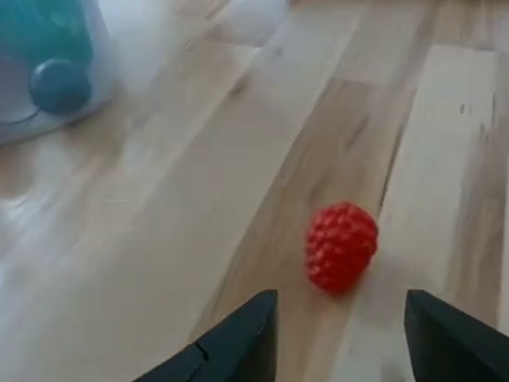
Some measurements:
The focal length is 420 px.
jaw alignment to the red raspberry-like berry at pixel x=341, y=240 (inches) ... left: 0.0, then up: 0.5
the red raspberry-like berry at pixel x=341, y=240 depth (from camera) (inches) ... 4.9
